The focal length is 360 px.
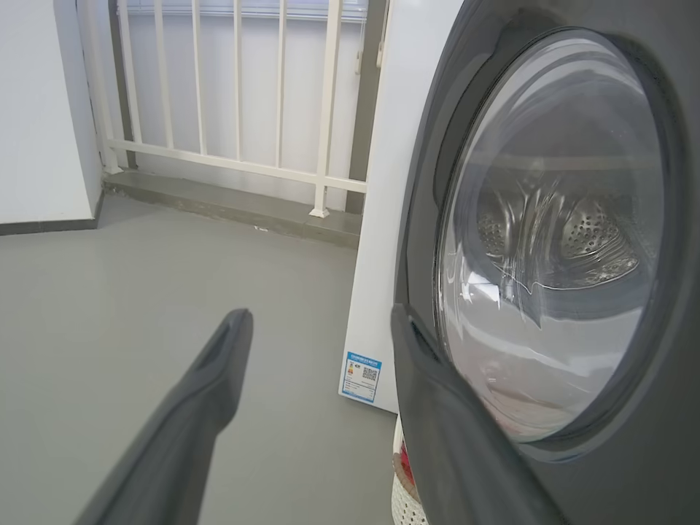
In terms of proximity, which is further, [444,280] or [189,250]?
[189,250]

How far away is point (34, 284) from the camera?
2.679ft

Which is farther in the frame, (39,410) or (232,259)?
(232,259)

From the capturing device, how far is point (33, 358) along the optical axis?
24.81 inches

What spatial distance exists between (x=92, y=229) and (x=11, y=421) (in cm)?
74.3

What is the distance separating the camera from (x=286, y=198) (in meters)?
1.375

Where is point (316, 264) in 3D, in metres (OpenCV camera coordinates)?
(-0.103, 0.006, 1.086)

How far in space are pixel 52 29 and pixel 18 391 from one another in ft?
3.201

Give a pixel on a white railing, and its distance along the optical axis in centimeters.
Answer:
(238, 109), 119.5 centimeters

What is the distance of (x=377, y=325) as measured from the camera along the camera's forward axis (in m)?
0.608

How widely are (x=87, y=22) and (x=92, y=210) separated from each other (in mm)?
612

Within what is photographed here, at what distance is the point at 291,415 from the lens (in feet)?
2.056

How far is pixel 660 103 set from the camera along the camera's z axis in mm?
147

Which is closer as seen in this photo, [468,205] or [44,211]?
[468,205]

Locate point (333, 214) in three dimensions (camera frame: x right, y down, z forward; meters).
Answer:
(-0.059, -0.169, 1.272)

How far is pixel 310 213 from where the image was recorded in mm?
1274

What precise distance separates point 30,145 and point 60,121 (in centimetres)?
11.9

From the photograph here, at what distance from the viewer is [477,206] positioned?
470 millimetres
